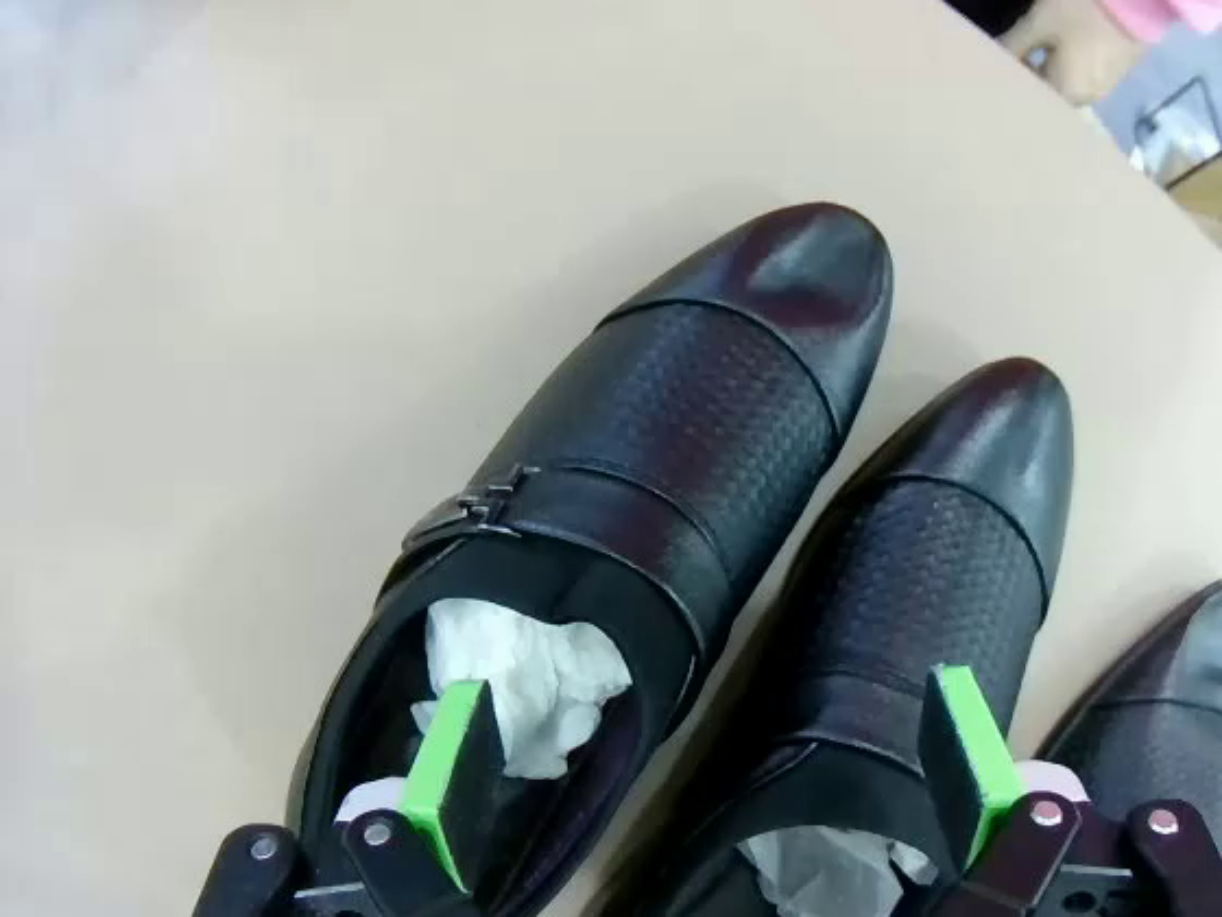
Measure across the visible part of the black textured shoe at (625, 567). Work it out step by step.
True span ≈ 7.4 cm
Edge pixels: (474, 479), (728, 628)
Span in the image = sqrt((728 - 474)^2 + (628 - 479)^2) = 294 px
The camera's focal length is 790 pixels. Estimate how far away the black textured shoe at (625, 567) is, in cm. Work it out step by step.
Depth = focal length * true span / span in the image = 790 * 7.4 / 294 = 19.9 cm
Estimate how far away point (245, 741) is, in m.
0.227
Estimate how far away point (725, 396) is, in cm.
21.4
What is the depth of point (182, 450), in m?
0.238
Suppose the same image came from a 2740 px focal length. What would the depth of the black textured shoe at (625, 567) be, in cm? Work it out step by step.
Depth = focal length * true span / span in the image = 2740 * 7.4 / 294 = 69.0 cm
